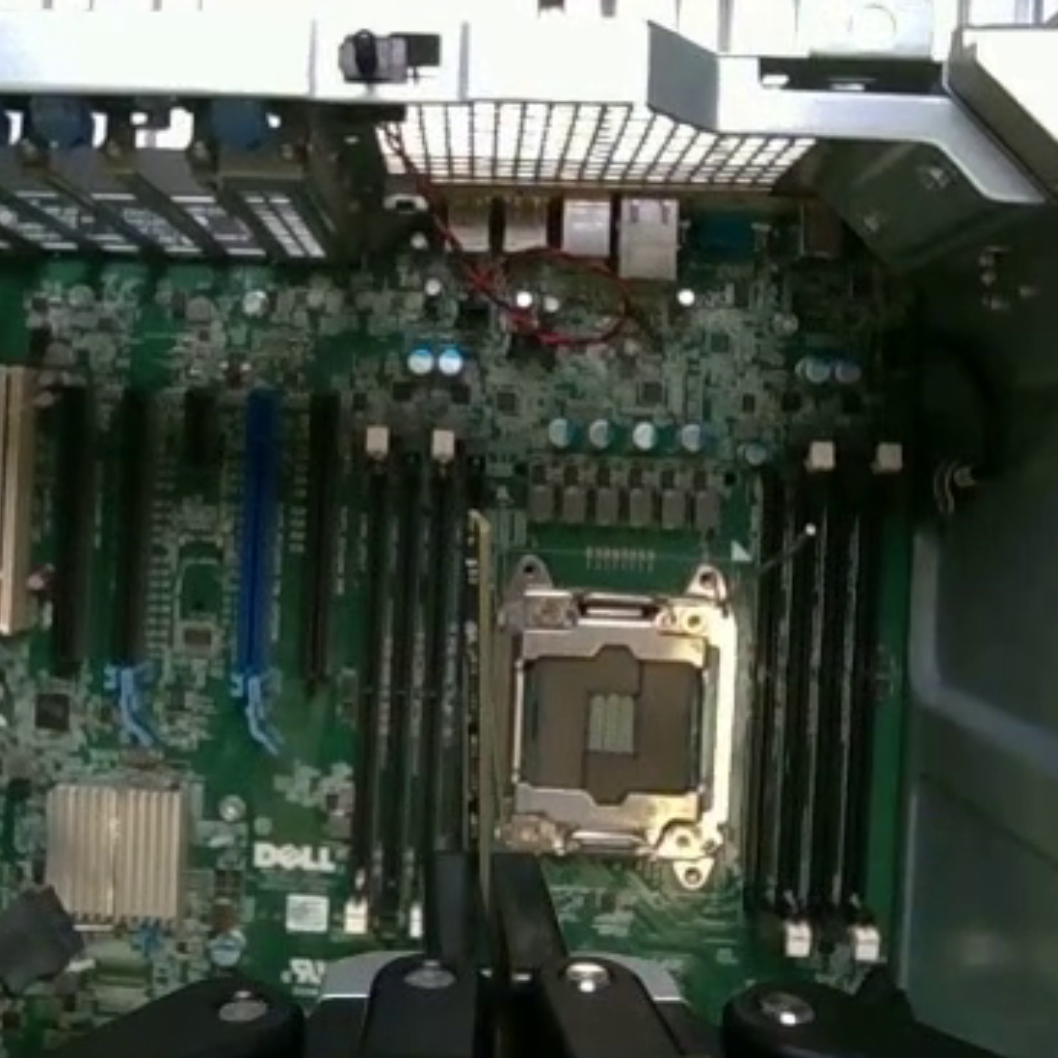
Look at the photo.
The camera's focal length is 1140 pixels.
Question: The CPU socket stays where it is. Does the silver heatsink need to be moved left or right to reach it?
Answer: right

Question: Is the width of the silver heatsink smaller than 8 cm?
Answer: Yes

